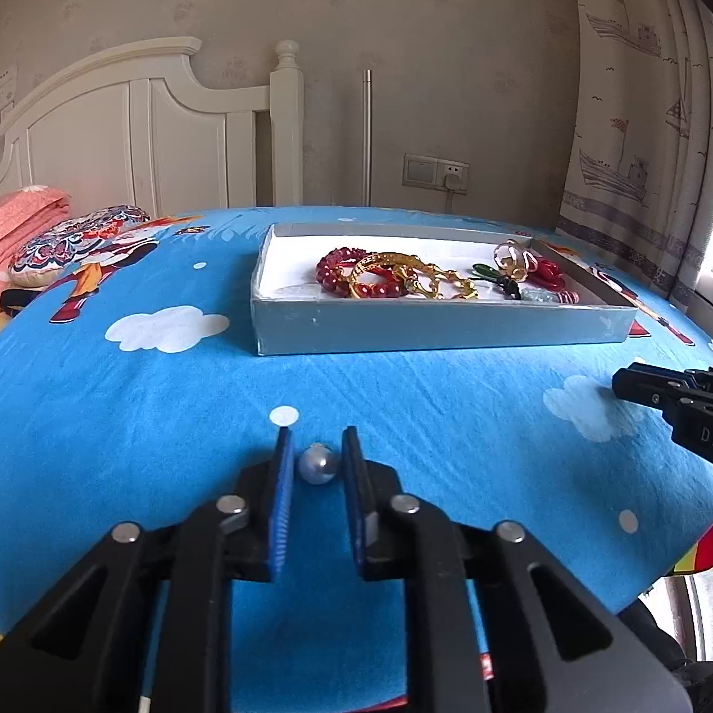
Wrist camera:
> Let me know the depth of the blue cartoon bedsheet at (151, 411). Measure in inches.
5.8
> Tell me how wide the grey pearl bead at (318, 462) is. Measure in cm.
1.5
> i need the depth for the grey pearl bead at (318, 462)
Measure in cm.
11.6
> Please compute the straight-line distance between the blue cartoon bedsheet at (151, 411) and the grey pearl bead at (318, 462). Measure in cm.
8.5
